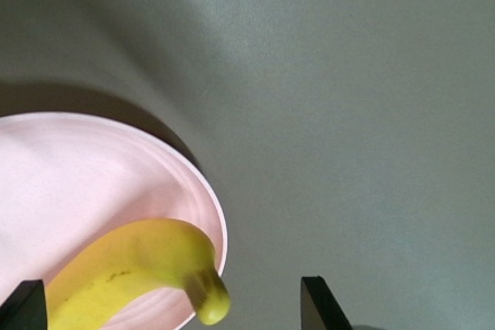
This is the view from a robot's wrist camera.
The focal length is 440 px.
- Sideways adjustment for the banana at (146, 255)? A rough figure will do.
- Just about 18 mm to the left.
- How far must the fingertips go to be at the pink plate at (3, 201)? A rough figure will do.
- About 138 mm.
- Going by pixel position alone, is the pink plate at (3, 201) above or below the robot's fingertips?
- The pink plate at (3, 201) appears above the robot's fingertips in the photo.
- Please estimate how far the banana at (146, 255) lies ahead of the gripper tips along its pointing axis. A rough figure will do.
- Still 67 mm.
